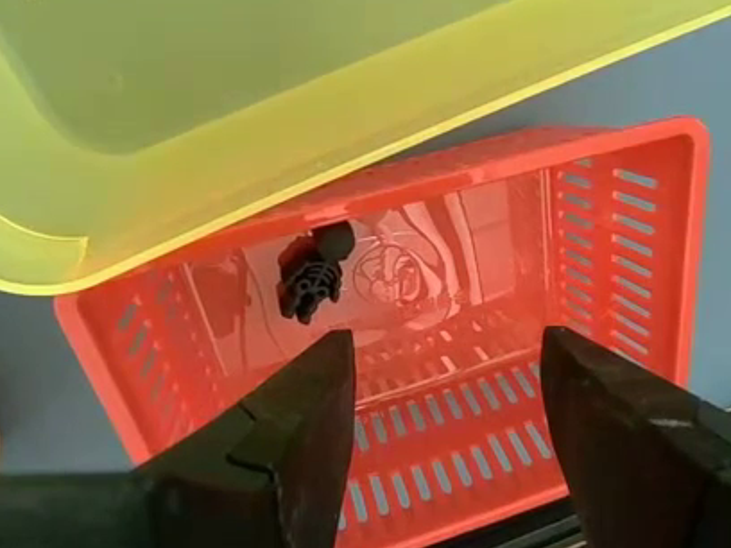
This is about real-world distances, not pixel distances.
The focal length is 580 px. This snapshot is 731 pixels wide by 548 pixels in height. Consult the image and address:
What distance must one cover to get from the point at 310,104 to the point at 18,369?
0.397 ft

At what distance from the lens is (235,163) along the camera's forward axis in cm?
13.3

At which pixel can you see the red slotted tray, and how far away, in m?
[610, 287], 0.185 m

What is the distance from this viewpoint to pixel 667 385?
8.0 cm

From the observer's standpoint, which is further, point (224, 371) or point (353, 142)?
point (224, 371)

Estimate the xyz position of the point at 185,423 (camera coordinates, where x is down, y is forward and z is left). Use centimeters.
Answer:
(4.1, 16.2, 4.9)

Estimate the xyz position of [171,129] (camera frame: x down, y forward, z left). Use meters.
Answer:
(-0.039, 0.161, 0.053)

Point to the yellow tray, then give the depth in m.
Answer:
(269, 90), 0.162 m

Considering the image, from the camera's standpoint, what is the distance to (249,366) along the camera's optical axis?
20.0cm

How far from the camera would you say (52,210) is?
5.16 inches

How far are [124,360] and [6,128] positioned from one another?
0.060 m

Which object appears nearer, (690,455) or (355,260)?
(690,455)

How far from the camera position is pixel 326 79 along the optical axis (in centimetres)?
16.3

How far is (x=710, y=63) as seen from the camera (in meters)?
0.190

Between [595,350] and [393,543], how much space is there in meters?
0.110

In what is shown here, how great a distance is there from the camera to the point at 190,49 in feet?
0.507

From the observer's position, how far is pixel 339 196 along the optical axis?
0.127 m

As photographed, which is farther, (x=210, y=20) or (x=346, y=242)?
(x=346, y=242)

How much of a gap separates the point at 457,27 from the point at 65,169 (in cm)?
11.1
